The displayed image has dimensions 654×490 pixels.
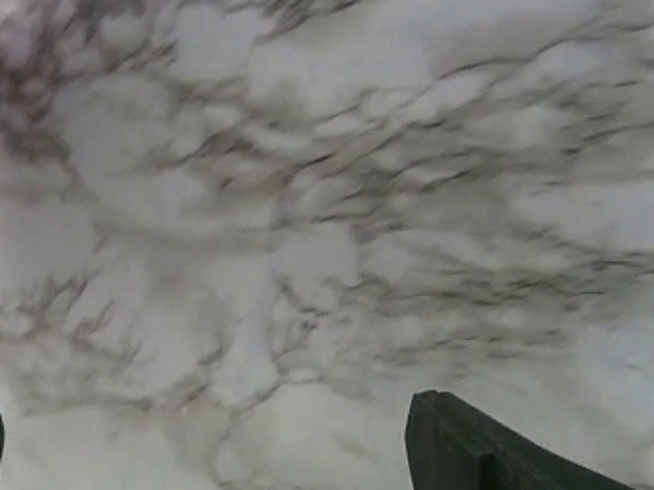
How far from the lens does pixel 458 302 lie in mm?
301

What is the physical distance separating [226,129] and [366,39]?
0.262 ft

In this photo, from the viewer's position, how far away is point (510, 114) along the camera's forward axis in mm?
305

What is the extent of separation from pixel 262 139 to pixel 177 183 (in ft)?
0.17

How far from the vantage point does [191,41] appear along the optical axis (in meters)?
0.40

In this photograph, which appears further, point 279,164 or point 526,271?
point 279,164

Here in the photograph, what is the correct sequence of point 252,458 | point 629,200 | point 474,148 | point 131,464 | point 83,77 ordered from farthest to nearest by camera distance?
point 83,77 → point 131,464 → point 252,458 → point 474,148 → point 629,200

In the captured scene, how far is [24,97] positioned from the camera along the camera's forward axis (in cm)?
45.8

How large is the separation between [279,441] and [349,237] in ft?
0.31

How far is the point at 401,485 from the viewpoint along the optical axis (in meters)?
0.30

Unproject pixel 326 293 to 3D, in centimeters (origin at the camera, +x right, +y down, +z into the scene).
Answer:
(-0.1, 2.1, 33.0)

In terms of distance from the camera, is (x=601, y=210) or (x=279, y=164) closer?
(x=601, y=210)

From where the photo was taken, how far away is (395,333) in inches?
12.24

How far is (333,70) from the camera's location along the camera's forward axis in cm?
34.8

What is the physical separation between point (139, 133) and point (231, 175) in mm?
71

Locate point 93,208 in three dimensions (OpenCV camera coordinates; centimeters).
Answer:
(-12.9, -2.1, 41.0)

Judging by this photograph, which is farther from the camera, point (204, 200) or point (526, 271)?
point (204, 200)

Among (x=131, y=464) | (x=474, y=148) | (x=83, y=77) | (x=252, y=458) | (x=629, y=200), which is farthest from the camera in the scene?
(x=83, y=77)

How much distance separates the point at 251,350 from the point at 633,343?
0.520 ft

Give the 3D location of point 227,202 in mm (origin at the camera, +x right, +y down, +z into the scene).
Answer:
(-48, -20, 364)

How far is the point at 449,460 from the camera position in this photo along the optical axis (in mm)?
126

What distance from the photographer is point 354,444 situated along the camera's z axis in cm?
31.1

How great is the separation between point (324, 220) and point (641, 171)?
0.12 meters
